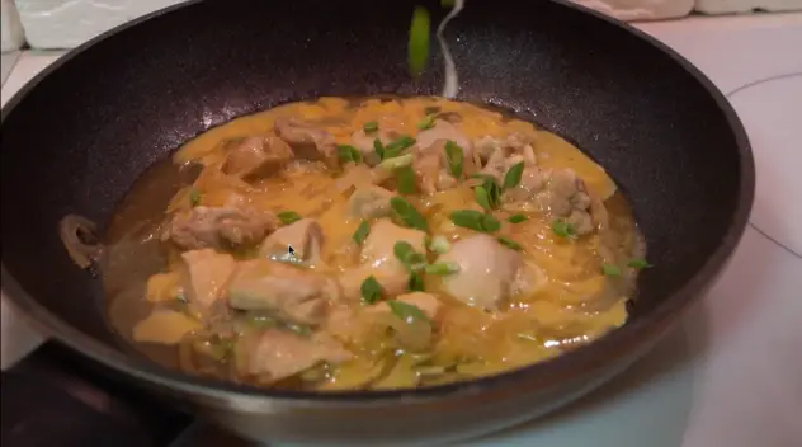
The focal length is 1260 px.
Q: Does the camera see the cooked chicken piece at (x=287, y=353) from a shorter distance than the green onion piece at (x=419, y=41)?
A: Yes.
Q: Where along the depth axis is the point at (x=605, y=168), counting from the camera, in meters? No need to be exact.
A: 0.50 meters.
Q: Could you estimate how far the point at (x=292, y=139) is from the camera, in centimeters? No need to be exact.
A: 49 centimeters.
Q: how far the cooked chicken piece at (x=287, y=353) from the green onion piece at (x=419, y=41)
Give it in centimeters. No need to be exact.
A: 16 centimeters.
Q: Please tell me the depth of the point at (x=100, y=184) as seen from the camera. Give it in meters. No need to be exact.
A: 0.47 meters.
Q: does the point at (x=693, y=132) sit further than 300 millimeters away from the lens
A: Yes.
